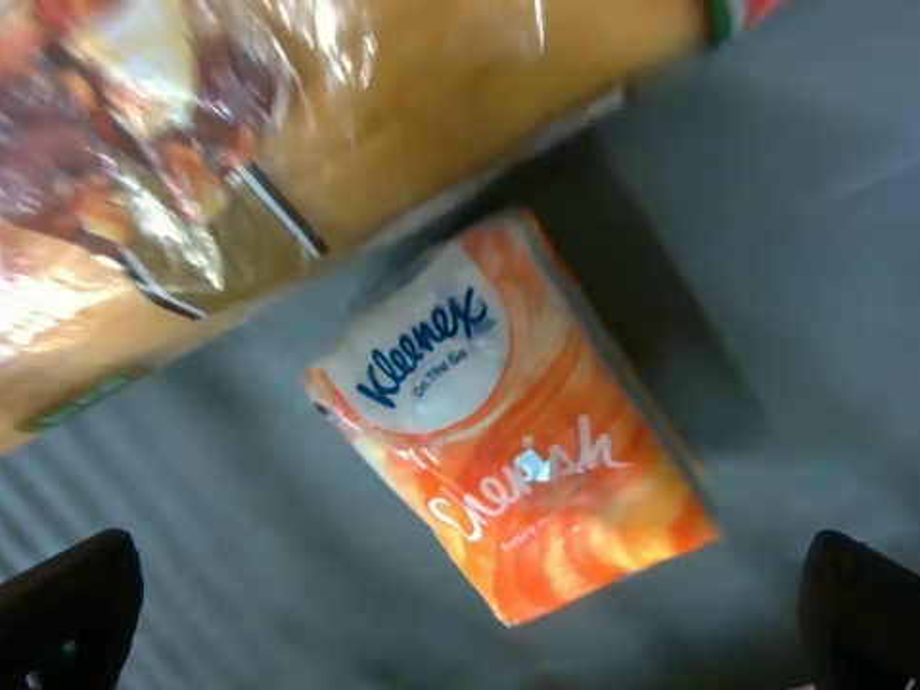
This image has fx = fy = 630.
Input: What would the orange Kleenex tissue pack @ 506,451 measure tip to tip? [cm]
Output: Approx. 7 centimetres.
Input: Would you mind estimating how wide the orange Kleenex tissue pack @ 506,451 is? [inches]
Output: Approx. 2 inches.
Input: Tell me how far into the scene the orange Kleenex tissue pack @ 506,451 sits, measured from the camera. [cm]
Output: Approx. 12 centimetres.
